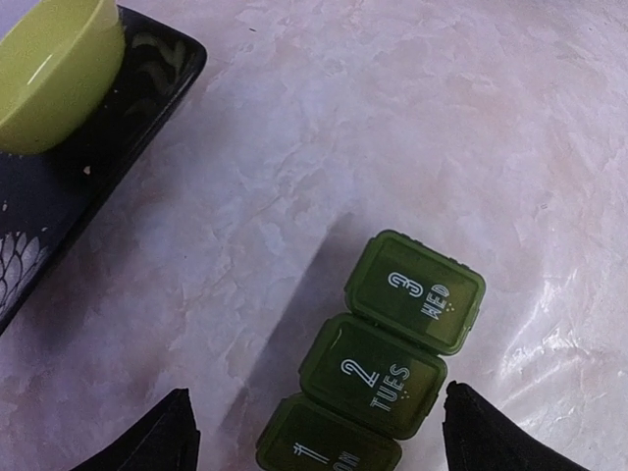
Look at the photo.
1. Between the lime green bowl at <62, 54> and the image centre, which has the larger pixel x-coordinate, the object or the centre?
The centre.
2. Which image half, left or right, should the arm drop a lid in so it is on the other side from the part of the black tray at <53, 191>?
Right.
